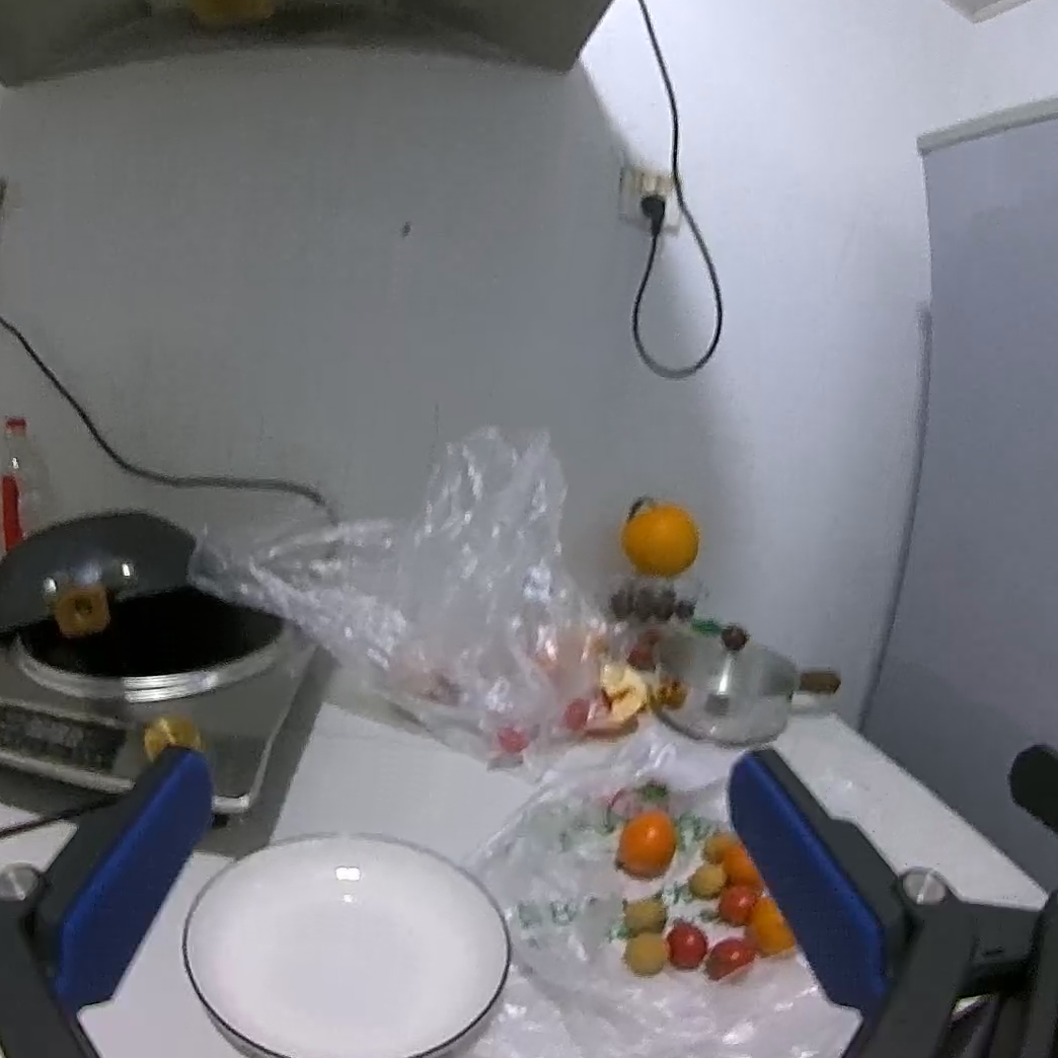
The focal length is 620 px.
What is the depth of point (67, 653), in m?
0.438
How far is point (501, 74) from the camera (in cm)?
65.9
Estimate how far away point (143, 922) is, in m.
0.076
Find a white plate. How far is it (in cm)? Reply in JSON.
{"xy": [343, 954], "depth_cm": 30.3}
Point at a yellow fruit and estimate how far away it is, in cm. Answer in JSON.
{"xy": [658, 533], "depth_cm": 72.2}
